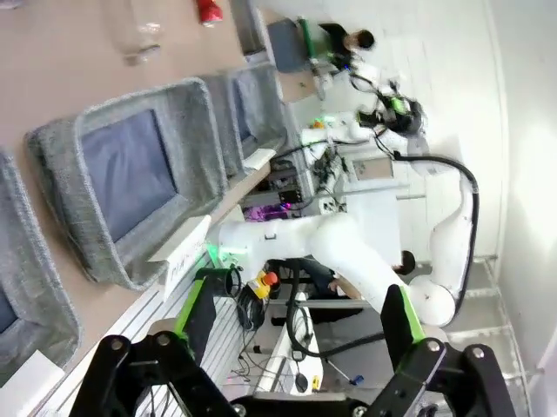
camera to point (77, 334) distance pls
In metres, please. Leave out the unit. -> 0.261
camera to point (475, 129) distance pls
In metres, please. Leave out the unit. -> 2.852
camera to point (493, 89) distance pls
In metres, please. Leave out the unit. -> 2.591
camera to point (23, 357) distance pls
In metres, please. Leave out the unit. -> 0.235
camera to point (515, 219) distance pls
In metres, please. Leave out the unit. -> 2.822
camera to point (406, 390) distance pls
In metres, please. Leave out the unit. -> 0.073
